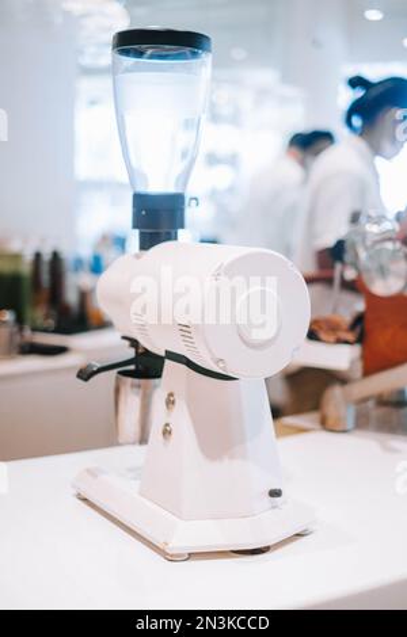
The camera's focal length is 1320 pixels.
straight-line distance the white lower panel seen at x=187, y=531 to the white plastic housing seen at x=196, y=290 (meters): 0.3
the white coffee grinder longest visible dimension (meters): 0.8
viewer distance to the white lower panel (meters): 1.9
